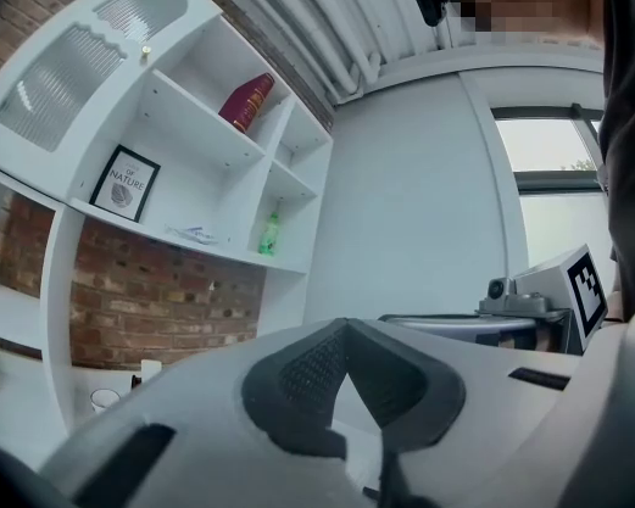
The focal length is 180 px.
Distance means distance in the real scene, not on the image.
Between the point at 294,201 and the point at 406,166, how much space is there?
2.136 ft

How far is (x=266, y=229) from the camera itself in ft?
2.633

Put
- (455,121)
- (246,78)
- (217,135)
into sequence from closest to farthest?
(217,135), (246,78), (455,121)

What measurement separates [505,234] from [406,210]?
47.8 centimetres

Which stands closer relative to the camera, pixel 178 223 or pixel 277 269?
pixel 178 223

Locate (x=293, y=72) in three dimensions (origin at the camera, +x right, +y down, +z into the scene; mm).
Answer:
(-217, -1225, 912)

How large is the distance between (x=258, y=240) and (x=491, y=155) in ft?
3.961

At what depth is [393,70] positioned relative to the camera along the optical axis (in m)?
0.898

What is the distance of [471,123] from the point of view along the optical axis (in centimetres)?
66.2

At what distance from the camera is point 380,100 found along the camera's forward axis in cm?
107.5

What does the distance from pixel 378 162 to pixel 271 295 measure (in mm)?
943

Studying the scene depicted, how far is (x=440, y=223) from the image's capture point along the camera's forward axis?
2.384 ft

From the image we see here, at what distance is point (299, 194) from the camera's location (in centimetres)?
76.0

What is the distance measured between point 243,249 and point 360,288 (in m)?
0.619

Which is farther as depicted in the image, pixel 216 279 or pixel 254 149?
pixel 216 279

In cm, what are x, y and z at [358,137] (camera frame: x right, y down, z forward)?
(27.8, -82.9, 111.9)

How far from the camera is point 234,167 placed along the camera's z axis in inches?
24.11

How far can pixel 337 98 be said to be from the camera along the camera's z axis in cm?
107.8

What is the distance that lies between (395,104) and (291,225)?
3.874ft

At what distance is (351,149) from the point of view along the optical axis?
113.4 centimetres

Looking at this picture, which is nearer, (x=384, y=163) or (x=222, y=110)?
(x=222, y=110)

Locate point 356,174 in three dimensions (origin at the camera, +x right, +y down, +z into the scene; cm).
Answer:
(23.8, -49.7, 106.4)

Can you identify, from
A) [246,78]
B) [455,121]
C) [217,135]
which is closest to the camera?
[217,135]
